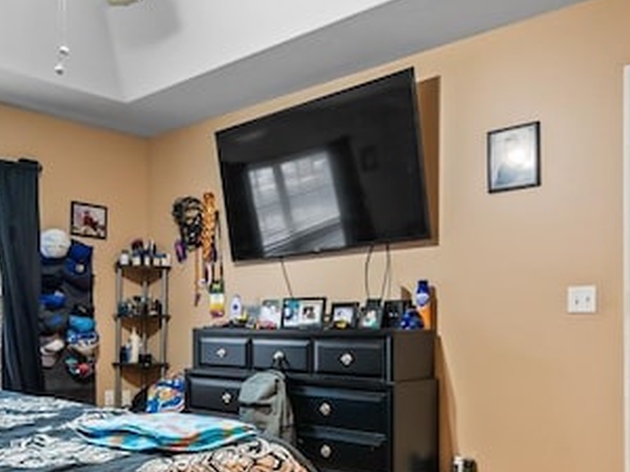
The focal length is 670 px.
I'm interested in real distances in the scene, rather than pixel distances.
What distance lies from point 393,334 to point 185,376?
1.40 m

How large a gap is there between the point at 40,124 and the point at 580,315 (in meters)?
3.52

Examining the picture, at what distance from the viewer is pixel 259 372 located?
348 centimetres

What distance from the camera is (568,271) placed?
292 centimetres

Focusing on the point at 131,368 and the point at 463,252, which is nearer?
the point at 463,252

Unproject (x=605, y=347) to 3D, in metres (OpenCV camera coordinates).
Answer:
(1.22, 0.47, 2.76)

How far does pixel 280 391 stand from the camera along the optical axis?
10.7 feet

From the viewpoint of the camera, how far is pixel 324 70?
3.80m

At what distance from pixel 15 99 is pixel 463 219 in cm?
282

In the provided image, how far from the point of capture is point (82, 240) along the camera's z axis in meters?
4.60

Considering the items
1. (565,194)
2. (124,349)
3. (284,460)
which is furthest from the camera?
(124,349)

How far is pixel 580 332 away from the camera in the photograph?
2847 mm

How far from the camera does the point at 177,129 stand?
4.90 m

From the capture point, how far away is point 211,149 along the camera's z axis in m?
4.62

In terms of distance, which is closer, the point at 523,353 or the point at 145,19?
the point at 523,353

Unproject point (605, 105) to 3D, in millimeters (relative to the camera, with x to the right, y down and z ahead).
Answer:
(1228, -537, 2899)

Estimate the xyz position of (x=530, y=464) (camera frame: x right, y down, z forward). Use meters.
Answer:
(0.97, 1.04, 2.93)

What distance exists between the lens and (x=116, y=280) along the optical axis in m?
4.77

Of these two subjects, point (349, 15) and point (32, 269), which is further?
point (32, 269)

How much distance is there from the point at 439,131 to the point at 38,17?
2.23m

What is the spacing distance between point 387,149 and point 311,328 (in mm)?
1009

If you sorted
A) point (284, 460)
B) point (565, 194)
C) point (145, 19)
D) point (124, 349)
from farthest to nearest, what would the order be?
point (124, 349) → point (145, 19) → point (565, 194) → point (284, 460)

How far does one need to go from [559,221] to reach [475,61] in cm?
90
